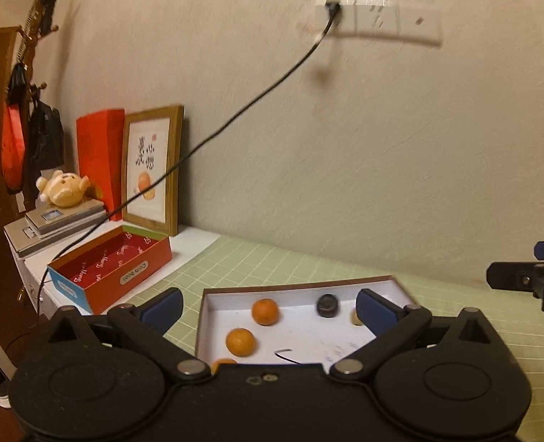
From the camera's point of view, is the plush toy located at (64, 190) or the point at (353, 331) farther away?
The plush toy located at (64, 190).
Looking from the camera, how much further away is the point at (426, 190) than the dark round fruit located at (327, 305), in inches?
2.9 inches.
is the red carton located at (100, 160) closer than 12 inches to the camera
No.
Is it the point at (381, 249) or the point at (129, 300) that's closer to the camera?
The point at (129, 300).
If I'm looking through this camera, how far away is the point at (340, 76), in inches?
18.6 inches.
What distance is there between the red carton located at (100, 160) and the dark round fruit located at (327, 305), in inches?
31.4 inches.
